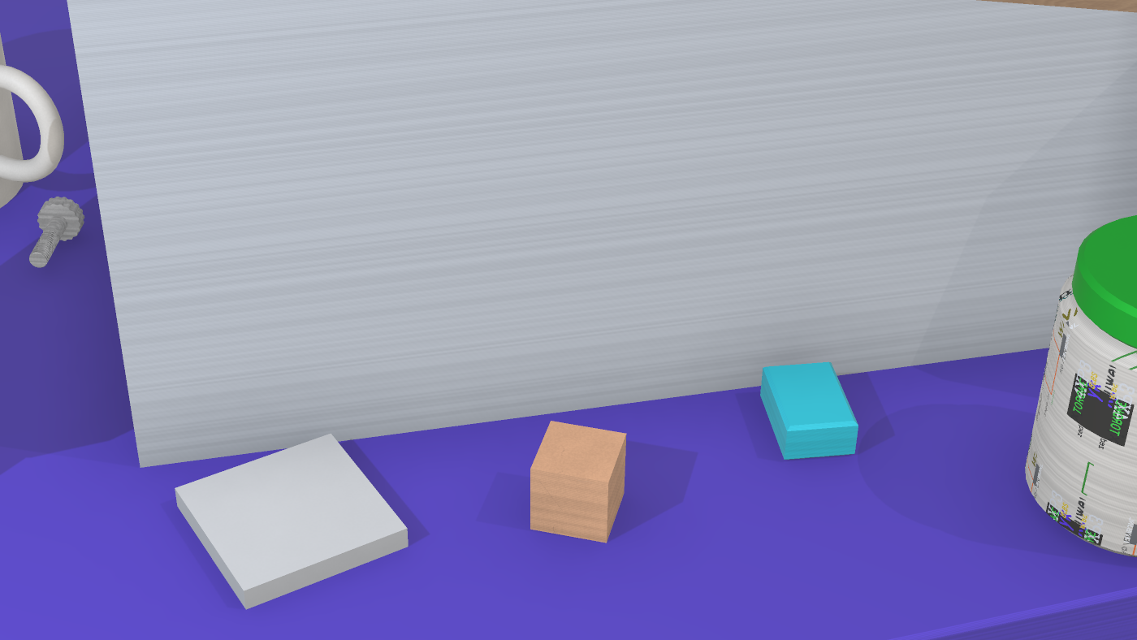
**Question:** What is the distance between the camera and the bolt at x=55, y=227?
(A) 0.801m (B) 0.374m
**Answer:** A

**Question:** Could you estimate how far the cube at x=577, y=481 is from the camera?
(A) 1.179m (B) 0.645m
**Answer:** B

**Question:** Straight-line distance, the tile at x=290, y=520 to the bolt at x=55, y=227?
(A) 0.051m (B) 0.223m (C) 0.107m
**Answer:** B

**Question:** What's the camera depth reading for the tile at x=290, y=520?
(A) 0.653m (B) 0.363m
**Answer:** A

**Question:** Tell me the distance from the viewpoint to the spot at pixel x=1086, y=34.
(A) 0.675m (B) 0.383m
**Answer:** A

**Question:** How far is the block at x=808, y=411 from me, looking through this camera?
(A) 0.335m (B) 0.696m
**Answer:** B

**Question:** What's the depth to the spot at pixel x=60, y=83?
(A) 0.937m (B) 1.494m
**Answer:** A

**Question:** How far does the spot at pixel x=1072, y=15 lie from the point of view of this shot?
(A) 0.407m (B) 0.669m
**Answer:** B

